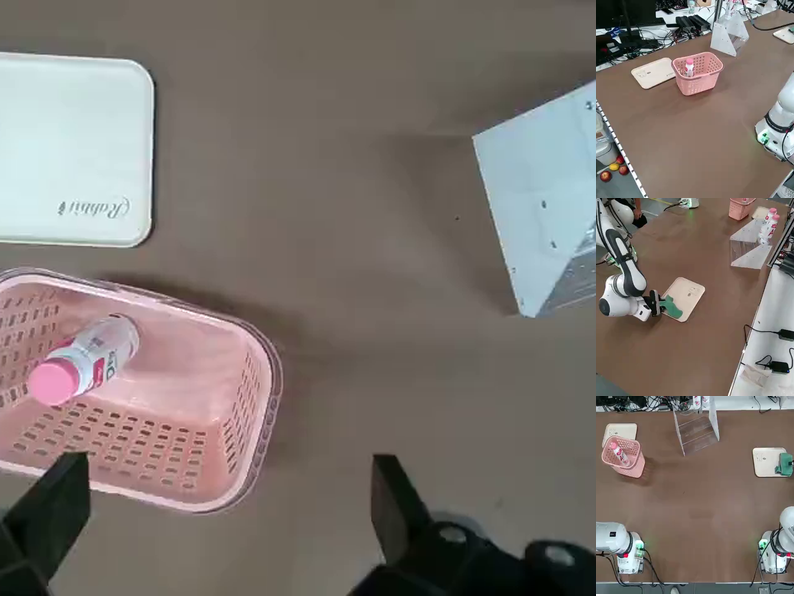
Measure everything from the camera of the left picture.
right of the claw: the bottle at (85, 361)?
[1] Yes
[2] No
2

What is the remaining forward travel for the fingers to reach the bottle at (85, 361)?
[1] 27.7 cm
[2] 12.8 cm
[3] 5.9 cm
1

